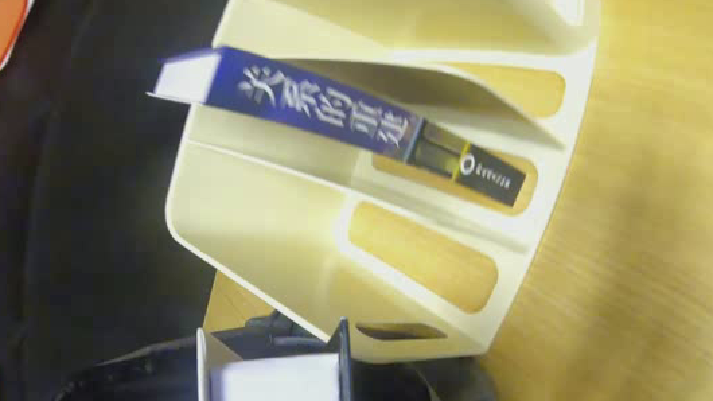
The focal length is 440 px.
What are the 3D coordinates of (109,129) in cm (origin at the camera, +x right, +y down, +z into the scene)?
(-30.6, -12.3, 49.4)

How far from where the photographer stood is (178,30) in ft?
1.70

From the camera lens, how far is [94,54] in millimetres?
448

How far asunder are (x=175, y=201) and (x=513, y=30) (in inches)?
12.19

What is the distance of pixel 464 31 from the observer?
0.32 metres

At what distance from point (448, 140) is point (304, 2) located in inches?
7.90

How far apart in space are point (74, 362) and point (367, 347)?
0.58m

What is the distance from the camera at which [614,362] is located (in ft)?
0.75

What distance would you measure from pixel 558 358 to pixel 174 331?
622 mm

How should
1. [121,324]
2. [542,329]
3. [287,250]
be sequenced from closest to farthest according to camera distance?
[542,329] → [287,250] → [121,324]

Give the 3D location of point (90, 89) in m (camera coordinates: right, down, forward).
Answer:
(-0.313, -0.183, 0.459)

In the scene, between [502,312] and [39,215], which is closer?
[502,312]

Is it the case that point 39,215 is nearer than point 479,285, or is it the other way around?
point 479,285

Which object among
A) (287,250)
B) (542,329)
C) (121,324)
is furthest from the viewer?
(121,324)

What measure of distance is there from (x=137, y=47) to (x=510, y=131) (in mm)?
452

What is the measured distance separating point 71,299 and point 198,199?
1.141ft

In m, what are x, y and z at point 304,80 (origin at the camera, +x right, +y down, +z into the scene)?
(-0.020, -0.063, 0.190)

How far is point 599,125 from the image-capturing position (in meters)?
0.28

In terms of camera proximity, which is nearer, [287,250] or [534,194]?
[534,194]

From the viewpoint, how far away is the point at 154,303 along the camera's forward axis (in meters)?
0.61

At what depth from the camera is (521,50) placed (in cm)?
31.2

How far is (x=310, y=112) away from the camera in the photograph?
197mm

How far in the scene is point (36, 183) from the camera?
438 mm
